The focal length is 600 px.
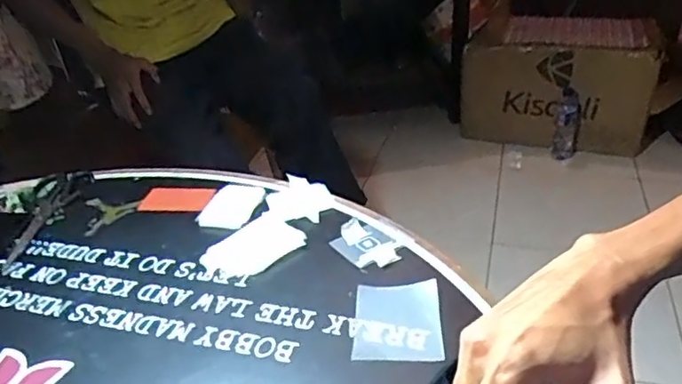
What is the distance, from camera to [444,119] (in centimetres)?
212.8

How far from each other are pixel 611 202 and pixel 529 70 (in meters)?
0.458

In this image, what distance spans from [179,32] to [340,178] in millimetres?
678

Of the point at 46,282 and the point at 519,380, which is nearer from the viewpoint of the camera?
the point at 519,380

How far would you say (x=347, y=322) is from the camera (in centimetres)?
54.6

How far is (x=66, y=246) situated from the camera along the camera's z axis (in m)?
0.688

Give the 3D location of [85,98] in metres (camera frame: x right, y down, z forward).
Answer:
(-0.594, -0.218, 1.407)

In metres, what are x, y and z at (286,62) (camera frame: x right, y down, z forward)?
(-0.132, -0.312, 1.459)

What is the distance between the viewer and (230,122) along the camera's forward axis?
1481 millimetres

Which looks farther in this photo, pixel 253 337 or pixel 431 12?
pixel 431 12

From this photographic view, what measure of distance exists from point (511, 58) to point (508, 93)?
0.348 feet

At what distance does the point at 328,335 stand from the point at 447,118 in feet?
5.537

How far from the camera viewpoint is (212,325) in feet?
1.828

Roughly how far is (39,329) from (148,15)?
2.884 feet

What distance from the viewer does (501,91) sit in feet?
6.168

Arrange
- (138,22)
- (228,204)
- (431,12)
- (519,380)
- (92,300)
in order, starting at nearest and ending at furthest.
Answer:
1. (519,380)
2. (92,300)
3. (228,204)
4. (138,22)
5. (431,12)

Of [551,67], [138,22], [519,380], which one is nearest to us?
[519,380]

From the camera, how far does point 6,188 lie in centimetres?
81.8

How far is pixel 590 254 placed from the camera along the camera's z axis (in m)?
0.376

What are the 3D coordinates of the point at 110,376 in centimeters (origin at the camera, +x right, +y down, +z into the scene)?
(-19.7, 15.7, 51.6)

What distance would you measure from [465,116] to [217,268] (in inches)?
62.07

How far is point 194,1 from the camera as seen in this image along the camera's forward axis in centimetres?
134.0
